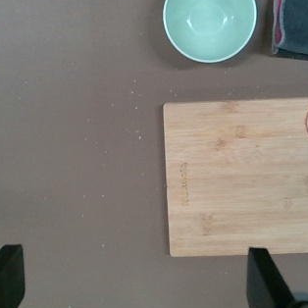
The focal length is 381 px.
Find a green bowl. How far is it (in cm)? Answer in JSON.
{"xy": [208, 13], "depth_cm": 52.5}
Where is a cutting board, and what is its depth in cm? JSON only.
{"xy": [260, 175], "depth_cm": 56.0}
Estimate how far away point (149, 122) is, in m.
0.567
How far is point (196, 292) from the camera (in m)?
0.609
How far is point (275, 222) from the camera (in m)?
0.572
